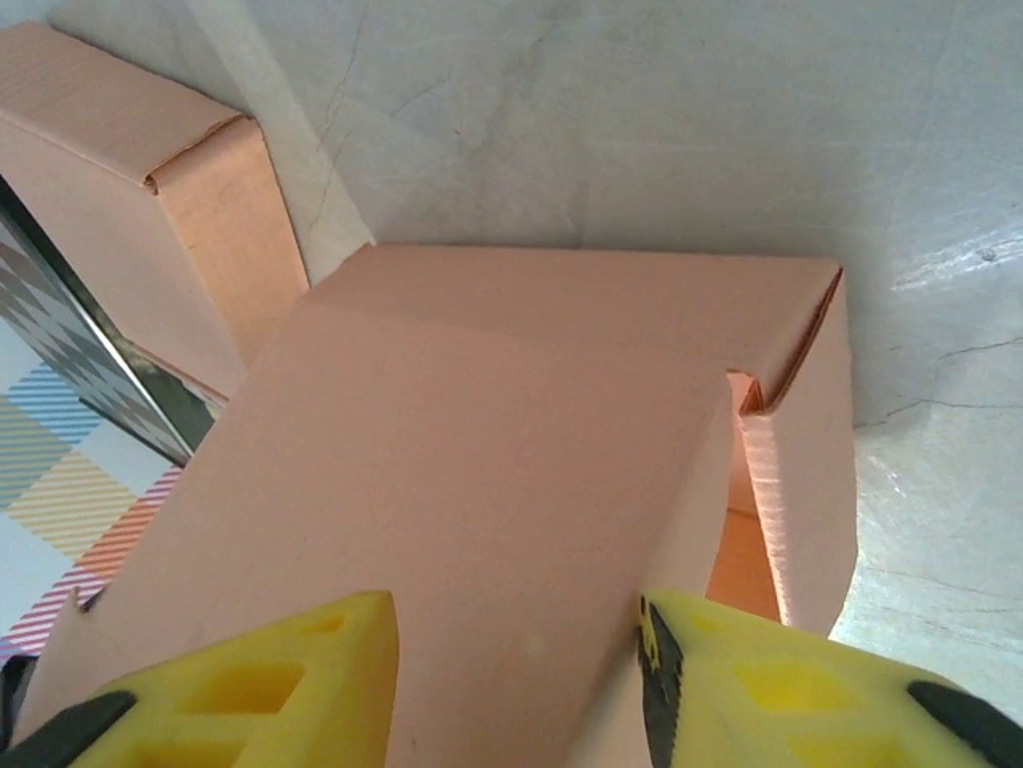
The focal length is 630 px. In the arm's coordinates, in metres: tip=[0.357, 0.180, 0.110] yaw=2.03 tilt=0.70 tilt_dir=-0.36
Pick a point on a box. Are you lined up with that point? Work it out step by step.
Box: at (147, 180)
Where the gripper would land if lowered vertically: (714, 284)
Error right in the image: about -0.160 m
Error up in the image: about -0.011 m (as if seen from straight overhead; perspective puts the point's pixel above the landing spot)
Image right, in the arm's axes = (cos(yaw), sin(yaw)) = (cos(2.03), sin(2.03)) = (-0.443, 0.896)
Image up, in the arm's axes = (-sin(yaw), cos(yaw)) = (-0.896, -0.443)
Move = error right * image right + error up * image up = -0.160 * (-0.443, 0.896) + (-0.011) * (-0.896, -0.443) = (0.081, -0.138) m
New position = tip + move = (0.357, 0.180) + (0.081, -0.138) = (0.438, 0.042) m
Distance to move = sqrt(0.081^2 + (-0.138)^2) = 0.160 m
Lined up (within 0.02 m)? 0.160 >= 0.02, so no
